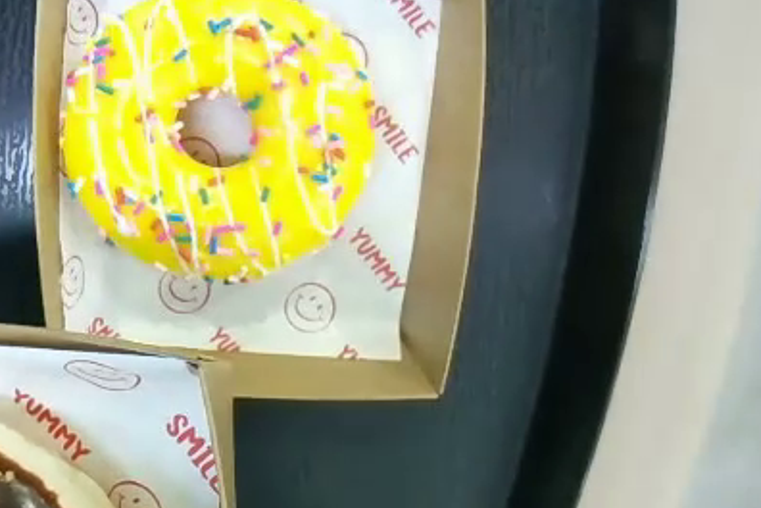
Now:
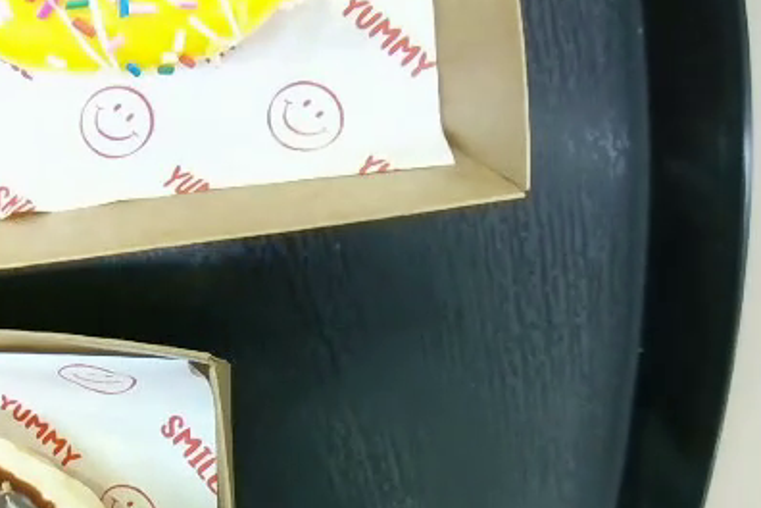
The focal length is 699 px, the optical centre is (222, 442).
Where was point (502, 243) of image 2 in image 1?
[427, 399]
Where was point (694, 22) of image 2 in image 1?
[602, 267]
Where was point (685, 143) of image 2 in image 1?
[573, 349]
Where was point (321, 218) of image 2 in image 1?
[308, 390]
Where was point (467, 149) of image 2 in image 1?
[412, 347]
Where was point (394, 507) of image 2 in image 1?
out of view
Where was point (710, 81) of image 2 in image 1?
[600, 312]
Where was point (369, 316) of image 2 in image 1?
[328, 434]
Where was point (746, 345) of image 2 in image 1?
[602, 481]
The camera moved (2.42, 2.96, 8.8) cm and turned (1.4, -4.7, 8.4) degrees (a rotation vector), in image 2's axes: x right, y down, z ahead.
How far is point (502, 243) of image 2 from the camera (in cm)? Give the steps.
Match in image 1: (427, 399)
Lens distortion: too large to triangulate
Depth by eye ≈ 17.2 cm
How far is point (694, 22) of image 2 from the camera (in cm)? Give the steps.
Match in image 1: (602, 267)
Lens distortion: too large to triangulate
Depth by eye ≈ 12.7 cm
